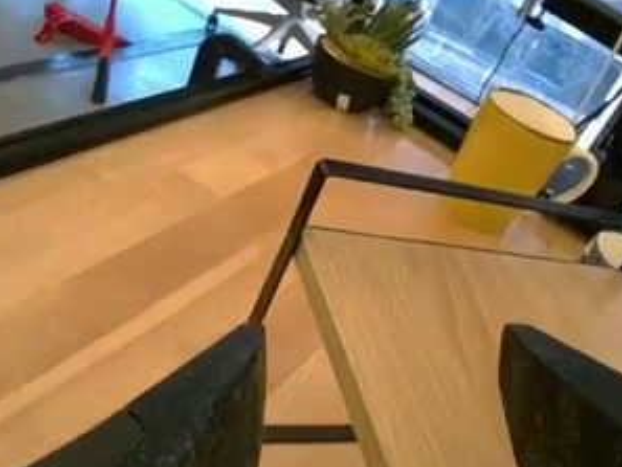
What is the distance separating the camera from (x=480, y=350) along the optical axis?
270mm

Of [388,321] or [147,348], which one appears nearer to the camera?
[388,321]

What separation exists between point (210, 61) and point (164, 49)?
6.723 feet

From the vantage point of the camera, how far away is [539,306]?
1.033 feet

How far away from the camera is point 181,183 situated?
53.5 centimetres

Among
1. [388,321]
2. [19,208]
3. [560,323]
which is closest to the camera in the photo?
[388,321]

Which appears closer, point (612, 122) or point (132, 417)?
point (132, 417)

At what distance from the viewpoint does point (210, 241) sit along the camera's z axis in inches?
19.37

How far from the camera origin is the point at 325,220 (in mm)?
572

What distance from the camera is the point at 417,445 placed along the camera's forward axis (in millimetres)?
218

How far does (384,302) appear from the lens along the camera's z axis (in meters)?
0.267

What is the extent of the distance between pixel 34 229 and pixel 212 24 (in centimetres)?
266.5

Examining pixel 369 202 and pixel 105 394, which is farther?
pixel 369 202

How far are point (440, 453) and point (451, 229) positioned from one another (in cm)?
44.1

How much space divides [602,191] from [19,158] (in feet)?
1.944

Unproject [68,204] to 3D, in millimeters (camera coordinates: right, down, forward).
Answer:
(-166, -20, 464)

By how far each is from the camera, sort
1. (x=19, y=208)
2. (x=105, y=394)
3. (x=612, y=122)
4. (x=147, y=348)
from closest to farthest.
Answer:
(x=105, y=394)
(x=147, y=348)
(x=19, y=208)
(x=612, y=122)

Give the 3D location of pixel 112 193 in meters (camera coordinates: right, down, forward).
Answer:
(-0.144, -0.029, 0.493)

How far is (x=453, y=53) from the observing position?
342.8 centimetres

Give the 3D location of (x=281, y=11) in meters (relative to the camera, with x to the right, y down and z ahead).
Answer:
(-0.136, -1.036, 3.160)

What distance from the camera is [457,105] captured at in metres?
0.841

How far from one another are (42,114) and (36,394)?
1894 mm

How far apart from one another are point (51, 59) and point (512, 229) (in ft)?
6.724
